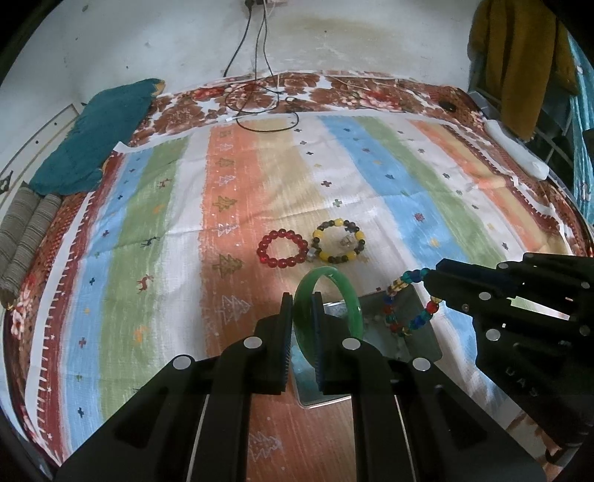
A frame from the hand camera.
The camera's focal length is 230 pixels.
The striped cloth at (260,178): less than 0.21 m from camera? Yes or no?
Answer:
no
what depth is the shallow metal tray at (420,334) at
Answer in m.
Answer:
0.222 m
Camera-to-spot at pixel (384,83) range (m)?
Answer:
0.781 m
The spot at pixel (142,292) and the spot at pixel (222,98): which is further from the camera?
Answer:
the spot at pixel (222,98)
distance from the shallow metal tray at (420,334) to the striped cloth at (260,178) (m)?
Answer:
0.374 m
At what distance from the camera does the spot at pixel (459,379) appear (m)?
Answer:
0.197 m
